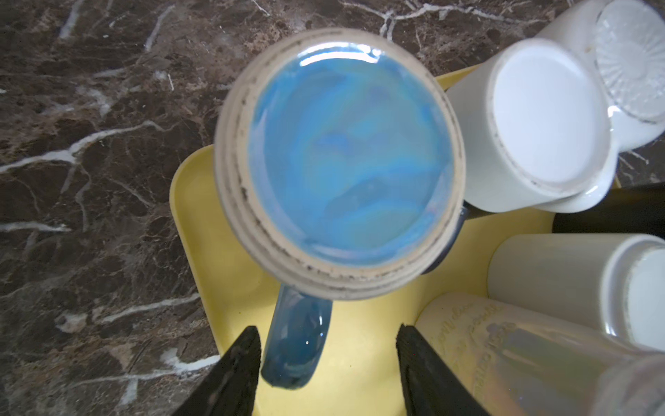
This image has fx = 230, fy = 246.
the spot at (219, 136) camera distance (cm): 6.4
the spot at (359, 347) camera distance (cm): 17.7
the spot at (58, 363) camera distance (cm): 14.5
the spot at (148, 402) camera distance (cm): 15.1
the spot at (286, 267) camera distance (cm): 6.3
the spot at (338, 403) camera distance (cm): 17.0
